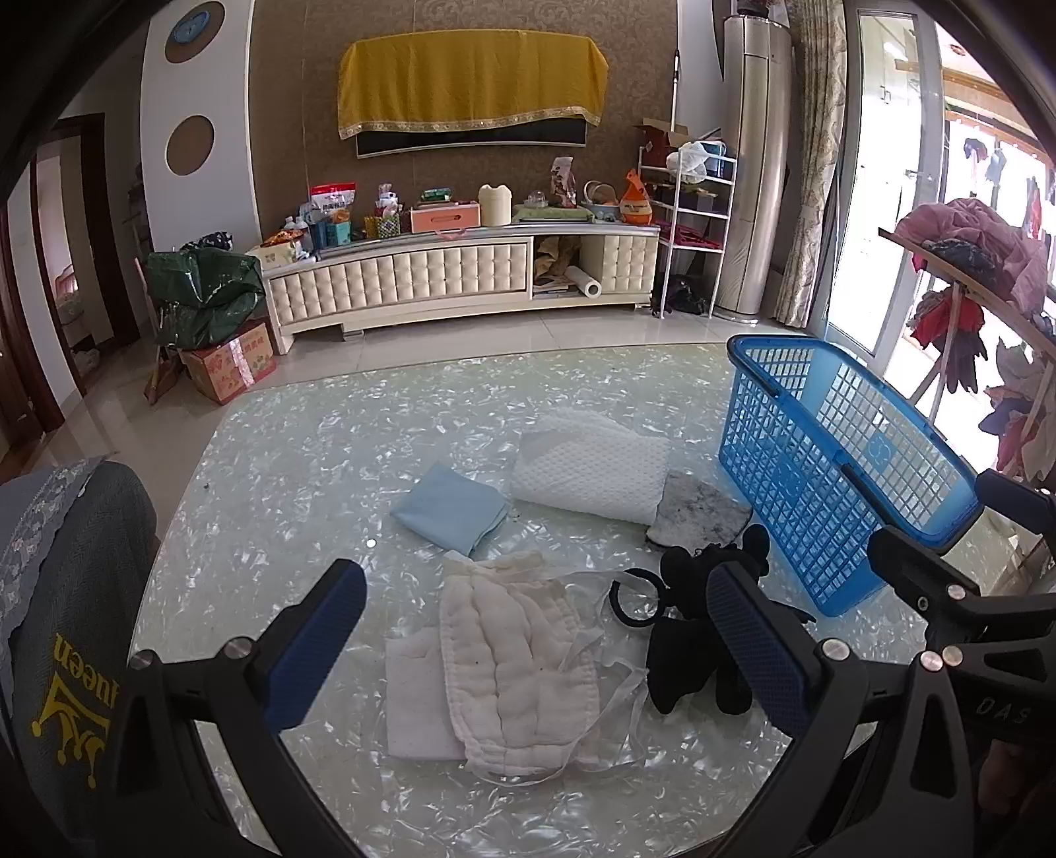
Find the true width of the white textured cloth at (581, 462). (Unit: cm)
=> about 12.9 centimeters
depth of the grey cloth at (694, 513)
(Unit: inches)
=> about 13.2 inches
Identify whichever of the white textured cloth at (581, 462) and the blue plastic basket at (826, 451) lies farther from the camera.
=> the white textured cloth
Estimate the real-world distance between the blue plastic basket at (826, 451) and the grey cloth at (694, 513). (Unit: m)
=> about 0.139 meters
